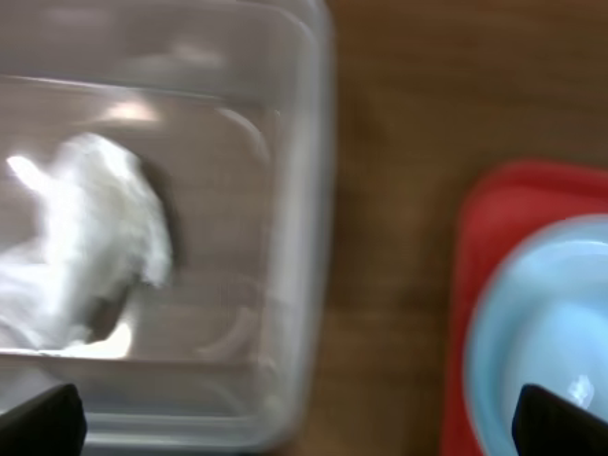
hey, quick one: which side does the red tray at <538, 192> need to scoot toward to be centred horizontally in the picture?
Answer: left
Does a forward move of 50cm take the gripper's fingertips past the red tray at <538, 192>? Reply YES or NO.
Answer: YES.
